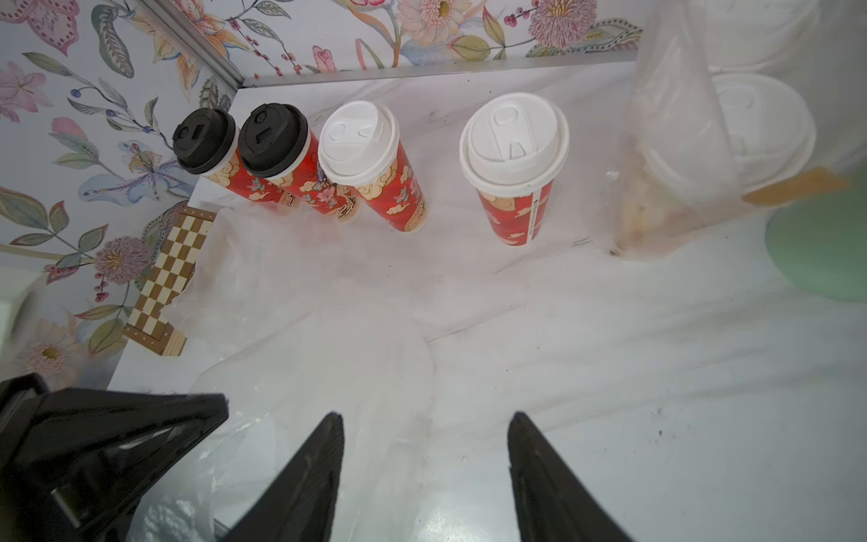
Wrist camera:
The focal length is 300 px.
gripper translation to the bagged white-lidded cups at (751, 126) = right by 8.2 in, then up by 2.9 in, then forward by 5.8 in
